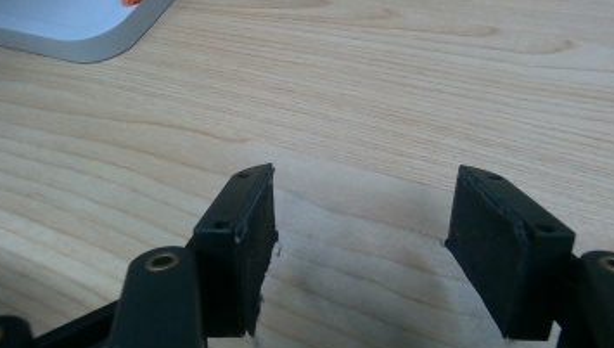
[request] How far does the camera sit from the spot @ (45, 14)? Use a full sentence.
[reply] The camera depth at the spot @ (45, 14) is 18.5 cm.
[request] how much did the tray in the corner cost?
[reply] can't tell from the photo
[request] What's the z-distance of the spot at pixel (80, 184) from the camera? Use a full sentence.
[reply] The estimated depth of the spot at pixel (80, 184) from the camera is 14.3 cm.
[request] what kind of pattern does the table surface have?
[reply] it has a wavy wood grain pattern.
[request] Work out how far the spot at pixel (111, 199) is from the camera's viewpoint. Use a full sentence.
[reply] Judging by eye, the spot at pixel (111, 199) is 13.8 cm from the camera.
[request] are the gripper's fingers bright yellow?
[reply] no, the gripper's fingers are black.
